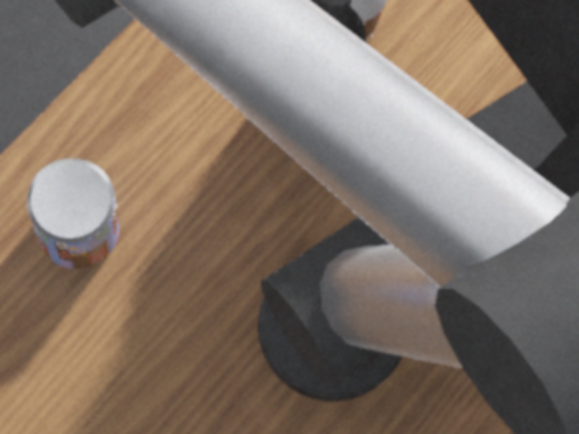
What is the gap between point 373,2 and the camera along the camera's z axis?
3.947 ft

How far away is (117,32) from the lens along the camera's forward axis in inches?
84.59

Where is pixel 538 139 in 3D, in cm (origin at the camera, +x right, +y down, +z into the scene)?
(23.7, -7.4, 127.6)

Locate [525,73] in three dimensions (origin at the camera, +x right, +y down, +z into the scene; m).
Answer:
(0.206, -0.126, 1.170)

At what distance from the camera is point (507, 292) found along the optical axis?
62.6 cm

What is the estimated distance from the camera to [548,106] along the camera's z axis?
3.825ft

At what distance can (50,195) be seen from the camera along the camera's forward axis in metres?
1.117

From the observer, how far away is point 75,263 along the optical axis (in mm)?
1186

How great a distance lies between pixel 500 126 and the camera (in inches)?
50.23

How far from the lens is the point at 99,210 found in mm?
1117

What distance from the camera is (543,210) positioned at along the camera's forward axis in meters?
0.665
